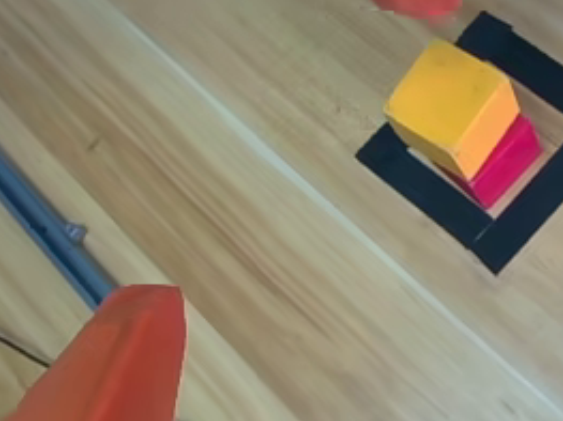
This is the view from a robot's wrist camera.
Q: camera to the point at (178,251) longer than camera to the point at (407,377)?
A: yes
Q: Could you estimate how far the point at (86,112) is from the camera? Answer in millimetres. A rough figure will do. Answer in a sentence.
A: The camera is separated from the point at (86,112) by 532 mm.
Q: How far do you reckon the point at (183,71) is from the point at (178,251)? Answer in millimetres. A rough figure will do. Answer in a sentence.
A: The real-world distance between the point at (183,71) and the point at (178,251) is approximately 110 mm.
Q: the depth at the point at (183,71)? Answer in millimetres. A rough figure will do. Answer in a sentence.
A: The camera sees the point at (183,71) at a depth of 511 mm.
Q: Estimate how far from the lens the point at (255,122) is. Answer in millimetres. A rough figure will do. Answer in a sentence.
A: The range from the camera to the point at (255,122) is 479 mm.
